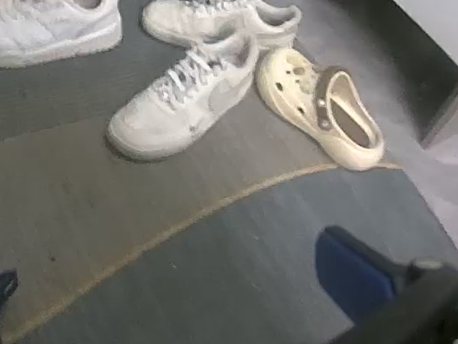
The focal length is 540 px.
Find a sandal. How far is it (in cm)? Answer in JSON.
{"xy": [322, 102], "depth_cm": 80.6}
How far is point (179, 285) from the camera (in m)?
0.656
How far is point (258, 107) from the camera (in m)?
0.886
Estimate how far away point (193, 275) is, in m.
0.670
